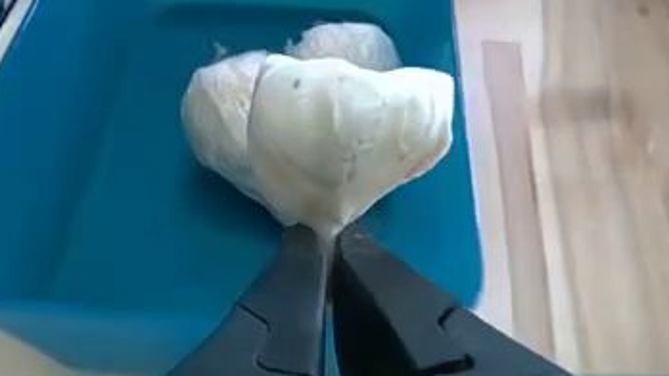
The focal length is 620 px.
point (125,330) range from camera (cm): 13.4
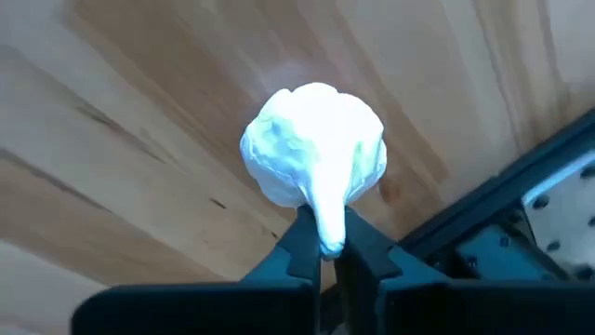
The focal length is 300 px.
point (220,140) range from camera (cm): 13.5
